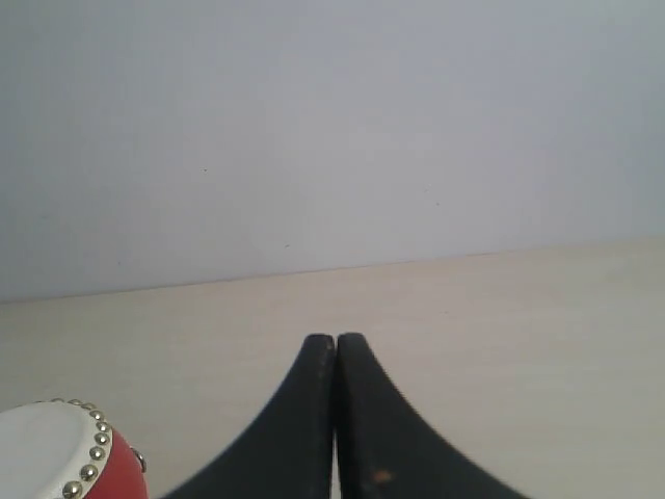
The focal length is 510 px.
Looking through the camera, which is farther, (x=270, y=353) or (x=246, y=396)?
(x=270, y=353)

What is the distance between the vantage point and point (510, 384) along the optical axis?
1.448 feet

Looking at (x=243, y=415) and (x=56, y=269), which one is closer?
(x=243, y=415)

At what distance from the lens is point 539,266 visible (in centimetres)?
63.1

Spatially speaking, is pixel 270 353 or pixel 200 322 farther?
pixel 200 322

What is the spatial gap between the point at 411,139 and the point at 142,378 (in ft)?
1.312

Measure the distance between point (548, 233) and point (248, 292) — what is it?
398mm

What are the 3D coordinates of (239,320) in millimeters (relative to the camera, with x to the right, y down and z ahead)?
(-108, 106, 603)

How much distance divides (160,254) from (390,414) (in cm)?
65.4

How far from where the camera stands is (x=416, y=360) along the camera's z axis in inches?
19.25

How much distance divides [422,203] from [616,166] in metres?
0.237

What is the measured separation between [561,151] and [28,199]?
66.7 centimetres

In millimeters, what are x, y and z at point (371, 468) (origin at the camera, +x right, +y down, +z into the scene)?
(5, 31, 67)

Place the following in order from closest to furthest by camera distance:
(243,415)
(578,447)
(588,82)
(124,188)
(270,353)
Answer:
(578,447) → (243,415) → (270,353) → (588,82) → (124,188)

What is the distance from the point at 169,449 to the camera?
0.423 meters

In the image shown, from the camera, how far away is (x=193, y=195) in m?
0.653

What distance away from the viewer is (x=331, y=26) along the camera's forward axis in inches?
22.25

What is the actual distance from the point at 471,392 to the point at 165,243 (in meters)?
0.436

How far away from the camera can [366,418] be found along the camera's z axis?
80 mm

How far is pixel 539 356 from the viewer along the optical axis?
472 mm

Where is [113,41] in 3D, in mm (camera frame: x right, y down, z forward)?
(-242, -211, 575)

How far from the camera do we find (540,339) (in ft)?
1.625

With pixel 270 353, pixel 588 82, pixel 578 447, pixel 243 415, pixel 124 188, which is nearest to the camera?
pixel 578 447
